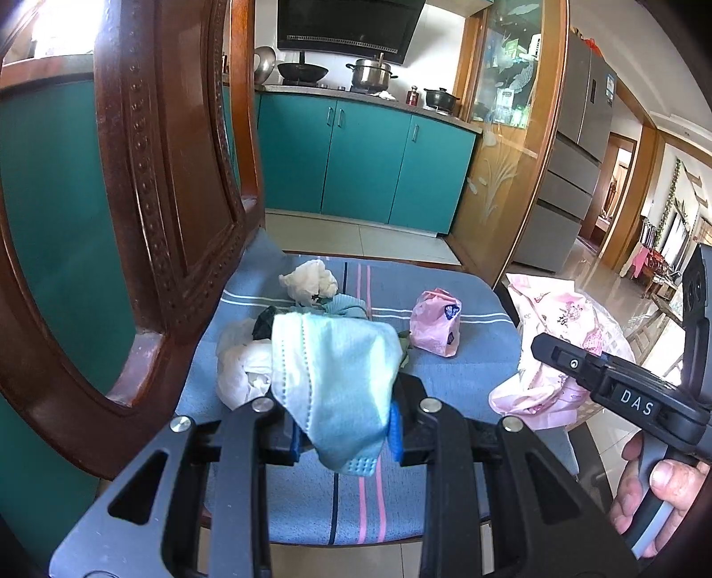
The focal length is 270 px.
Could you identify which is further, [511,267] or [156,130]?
[511,267]

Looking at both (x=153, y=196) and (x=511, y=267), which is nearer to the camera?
(x=153, y=196)

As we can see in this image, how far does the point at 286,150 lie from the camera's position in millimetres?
1379

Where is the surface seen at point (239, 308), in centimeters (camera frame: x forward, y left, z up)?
(32.5, 13.2, -2.7)

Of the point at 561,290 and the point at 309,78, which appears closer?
the point at 561,290

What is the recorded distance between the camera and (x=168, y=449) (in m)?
0.051

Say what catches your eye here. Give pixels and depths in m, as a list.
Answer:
- blue mask (333,369): 0.084 m

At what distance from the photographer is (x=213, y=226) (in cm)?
24.3

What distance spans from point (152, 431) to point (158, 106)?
0.214m

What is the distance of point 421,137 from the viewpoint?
4.418 feet

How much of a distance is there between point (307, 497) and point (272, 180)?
157.8 cm

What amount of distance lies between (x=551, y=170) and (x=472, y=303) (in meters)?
1.588

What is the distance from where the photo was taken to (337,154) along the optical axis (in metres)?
1.407

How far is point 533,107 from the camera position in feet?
2.744

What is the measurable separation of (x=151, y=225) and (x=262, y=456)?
15.5cm

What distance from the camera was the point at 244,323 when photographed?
25.5 centimetres

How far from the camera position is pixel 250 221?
0.352m

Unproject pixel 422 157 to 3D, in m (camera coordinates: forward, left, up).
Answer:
(1.418, -0.448, 0.752)
